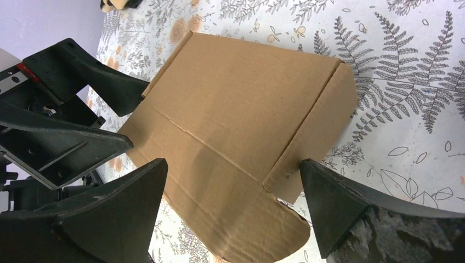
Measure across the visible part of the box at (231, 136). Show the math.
True size: about 14.3 cm
Endpoints: (196, 234), (264, 45)
Apparent size = sqrt((264 - 196)^2 + (234 - 45)^2) = 201 px
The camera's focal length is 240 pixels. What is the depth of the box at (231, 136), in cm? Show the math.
Depth = focal length * true size / apparent size = 240 * 14.3 / 201 = 17.1 cm
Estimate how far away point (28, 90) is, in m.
0.229
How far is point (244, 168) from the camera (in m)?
0.146
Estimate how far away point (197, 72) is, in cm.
21.2
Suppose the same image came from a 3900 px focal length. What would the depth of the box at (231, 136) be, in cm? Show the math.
Depth = focal length * true size / apparent size = 3900 * 14.3 / 201 = 277.5 cm
